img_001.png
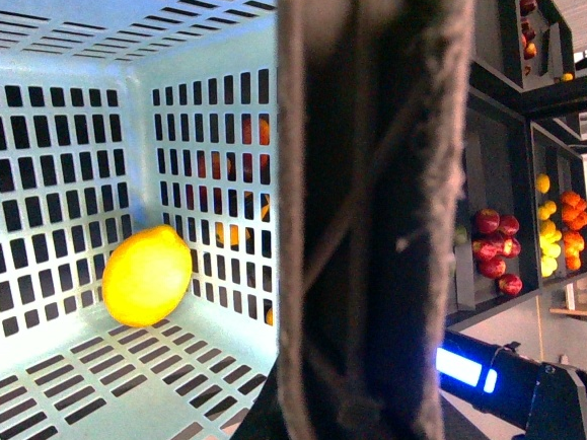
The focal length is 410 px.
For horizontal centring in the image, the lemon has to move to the right.
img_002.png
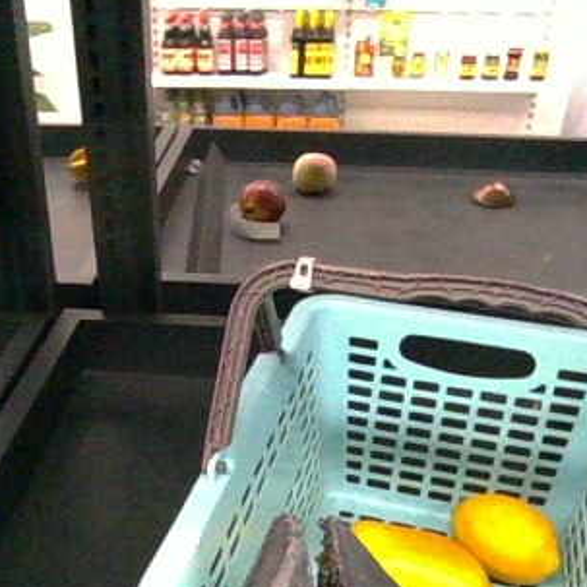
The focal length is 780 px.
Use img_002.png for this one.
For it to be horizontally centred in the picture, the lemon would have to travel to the left.
